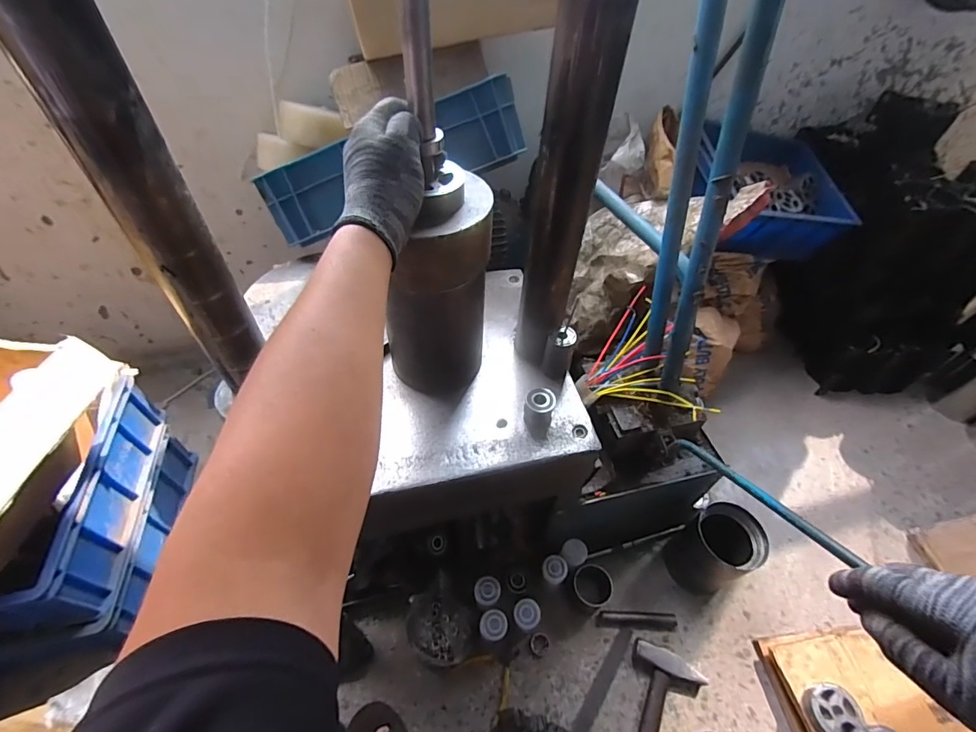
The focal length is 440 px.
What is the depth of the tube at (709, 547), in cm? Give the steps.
Endpoints: (676, 582), (756, 519)
Actual size: about 19.4 cm
Size in the image = sqrt((756 - 676)^2 + (582 - 519)^2) = 102 px
Distance = focal length * actual size / size in the image = 440 * 19.4 / 102 = 83.7 cm
